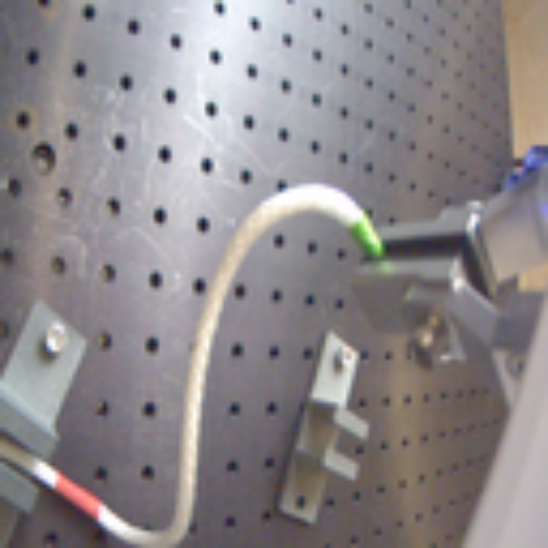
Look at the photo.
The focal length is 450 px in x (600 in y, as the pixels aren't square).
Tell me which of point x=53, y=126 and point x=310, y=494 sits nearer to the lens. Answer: point x=53, y=126
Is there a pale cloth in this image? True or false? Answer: False
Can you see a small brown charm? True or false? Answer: False
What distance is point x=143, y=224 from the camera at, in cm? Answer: 21.8
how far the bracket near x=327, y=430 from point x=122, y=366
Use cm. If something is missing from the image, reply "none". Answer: 12.5
